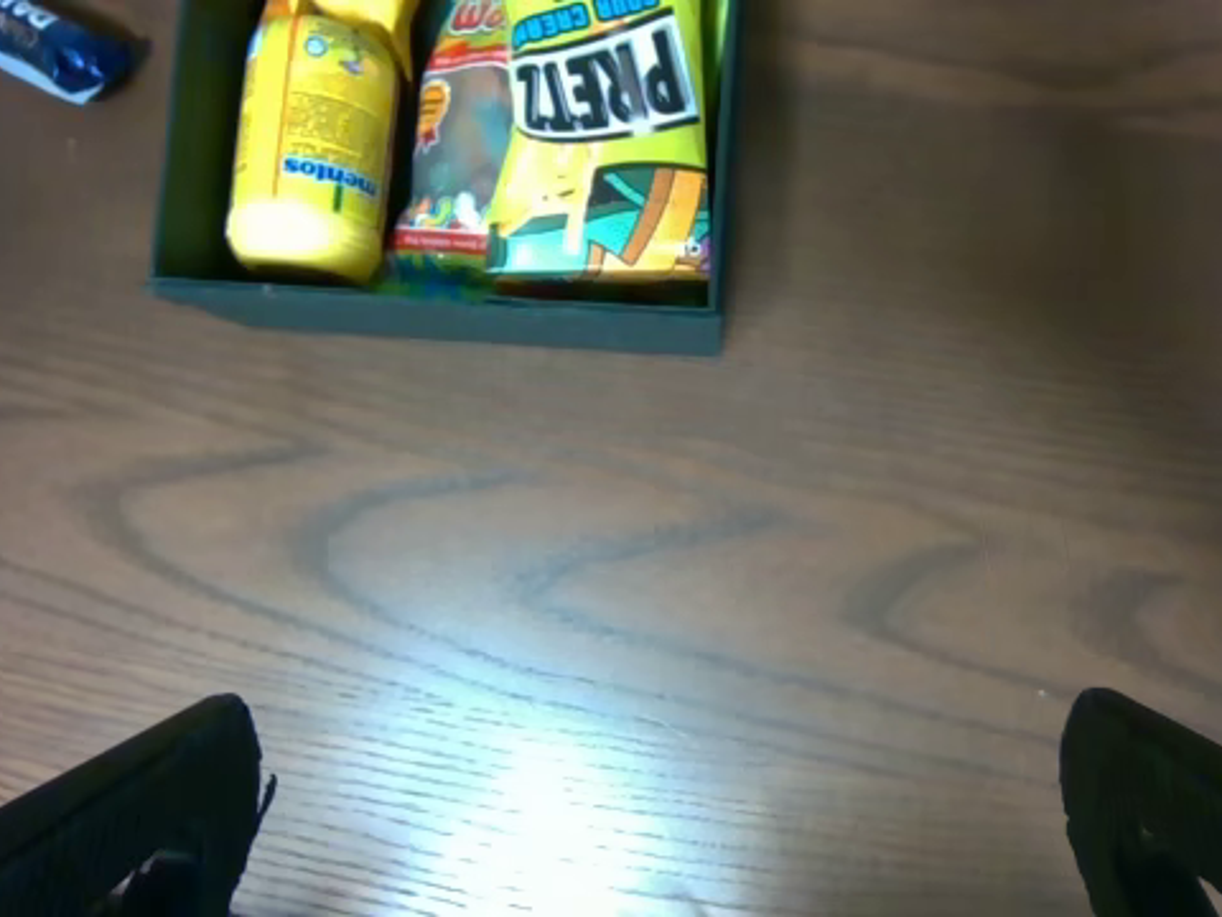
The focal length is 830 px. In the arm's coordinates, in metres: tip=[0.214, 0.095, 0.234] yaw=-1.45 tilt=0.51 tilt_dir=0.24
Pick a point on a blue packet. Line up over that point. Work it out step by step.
Blue packet: pixel (24, 36)
Spot straight below the gripper: (688, 589)
Error right in the picture ≈ -0.282 m
Error up in the picture ≈ 0.230 m
Picture right, in the arm's axes = (cos(yaw), sin(yaw)) = (cos(-1.45), sin(-1.45)) = (0.121, -0.993)
Picture up, in the arm's axes = (-sin(yaw), cos(yaw)) = (0.993, 0.121)
Move = error right × picture right + error up × picture up = -0.282 × (0.121, -0.993) + 0.230 × (0.993, 0.121) = (0.194, 0.308) m
Target = tip + move = (0.214, 0.095) + (0.194, 0.308) = (0.408, 0.403) m
Length of the move = √(0.194² + 0.308²) = 0.364 m
Lined up already (within 0.02 m)? 0.364 ≥ 0.02, so no
